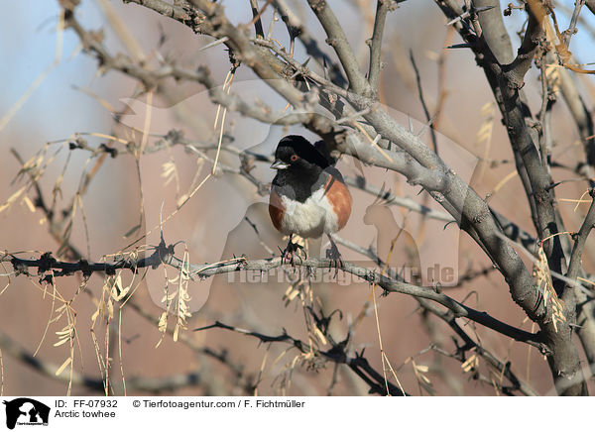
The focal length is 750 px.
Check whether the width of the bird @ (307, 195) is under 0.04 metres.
no
